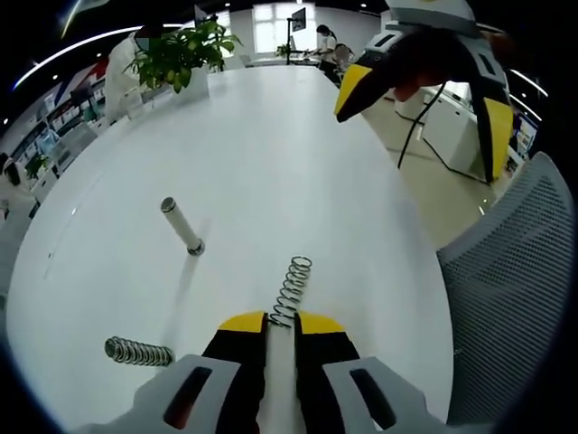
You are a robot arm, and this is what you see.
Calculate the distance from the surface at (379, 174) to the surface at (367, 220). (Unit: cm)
8.7
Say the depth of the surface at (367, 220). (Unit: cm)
17.2
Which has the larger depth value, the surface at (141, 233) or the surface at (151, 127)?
surface at (151, 127)
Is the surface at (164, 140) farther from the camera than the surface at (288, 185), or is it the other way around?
surface at (164, 140)
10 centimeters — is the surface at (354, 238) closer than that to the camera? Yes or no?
no
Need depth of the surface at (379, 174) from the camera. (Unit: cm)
21.8
